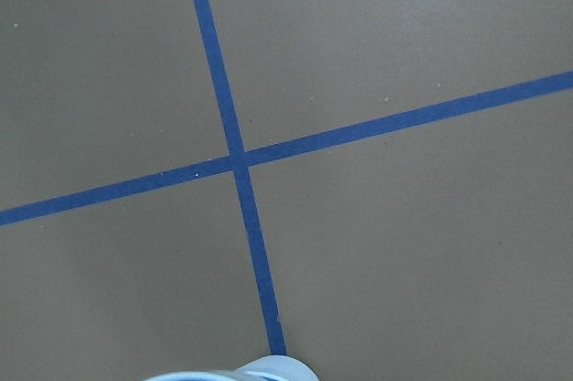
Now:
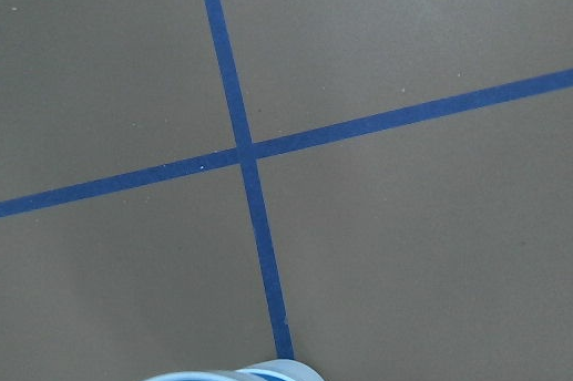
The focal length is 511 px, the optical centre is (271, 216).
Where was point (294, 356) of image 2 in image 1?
[286, 352]
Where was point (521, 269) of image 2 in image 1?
[499, 267]
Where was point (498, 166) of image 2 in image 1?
[476, 171]
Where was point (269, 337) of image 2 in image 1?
[263, 334]
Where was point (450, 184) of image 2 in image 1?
[431, 188]
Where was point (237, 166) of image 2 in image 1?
[230, 173]
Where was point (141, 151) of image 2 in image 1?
[139, 159]
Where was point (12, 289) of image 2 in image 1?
[19, 293]
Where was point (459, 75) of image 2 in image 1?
[439, 85]
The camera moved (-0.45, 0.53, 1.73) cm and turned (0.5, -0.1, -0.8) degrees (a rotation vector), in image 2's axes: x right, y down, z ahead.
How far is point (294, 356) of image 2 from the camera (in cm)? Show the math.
Same point in image 1: (286, 352)
Lens distortion: small
Corrected for the turn = (286, 352) rotated by (-0.5, 0.1, 0.8) degrees = (285, 357)
Shift in x = 285 - 294 = -9 px, too small to triangulate
Estimated depth ≈ 30.1 cm
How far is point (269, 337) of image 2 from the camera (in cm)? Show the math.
Same point in image 1: (263, 334)
Lens distortion: small
Corrected for the turn = (263, 334) rotated by (-0.5, 0.1, 0.8) degrees = (262, 339)
Shift in x = 262 - 269 = -7 px, too small to triangulate
Estimated depth ≈ 30.4 cm
